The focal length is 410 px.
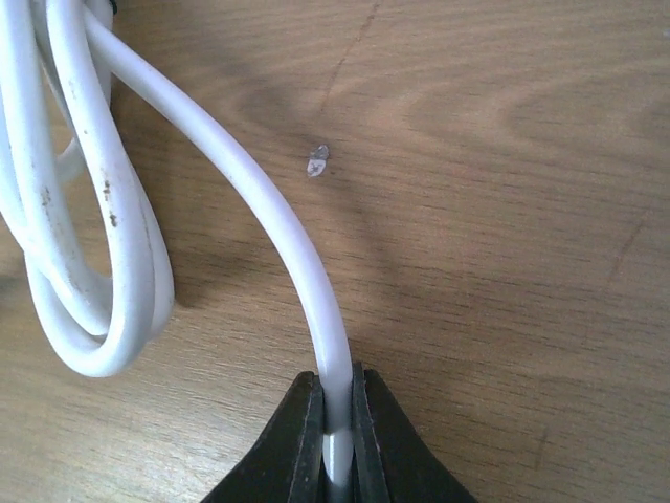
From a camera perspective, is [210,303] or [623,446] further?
[210,303]

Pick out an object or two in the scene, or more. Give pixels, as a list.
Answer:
- white cable [267,203]
- coil [89,263]

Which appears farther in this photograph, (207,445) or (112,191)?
(207,445)

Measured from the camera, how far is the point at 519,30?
0.093 metres

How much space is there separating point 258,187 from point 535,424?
0.079 m

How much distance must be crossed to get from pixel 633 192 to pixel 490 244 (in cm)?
3.1

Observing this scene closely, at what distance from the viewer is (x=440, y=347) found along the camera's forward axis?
0.094 metres

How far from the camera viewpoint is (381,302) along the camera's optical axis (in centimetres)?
9.8

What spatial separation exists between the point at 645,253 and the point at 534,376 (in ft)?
0.114

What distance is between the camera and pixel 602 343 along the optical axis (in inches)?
3.37

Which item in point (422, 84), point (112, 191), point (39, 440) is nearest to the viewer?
point (112, 191)

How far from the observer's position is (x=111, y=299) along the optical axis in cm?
8.7

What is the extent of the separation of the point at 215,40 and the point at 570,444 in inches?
5.23

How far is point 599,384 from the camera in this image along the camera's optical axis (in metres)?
0.085

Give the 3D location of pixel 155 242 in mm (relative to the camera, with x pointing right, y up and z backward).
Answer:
(-46, 3, -104)

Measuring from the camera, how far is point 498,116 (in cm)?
9.3

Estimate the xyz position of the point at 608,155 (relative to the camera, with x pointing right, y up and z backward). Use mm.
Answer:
(59, 21, -87)

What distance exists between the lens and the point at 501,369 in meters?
0.090
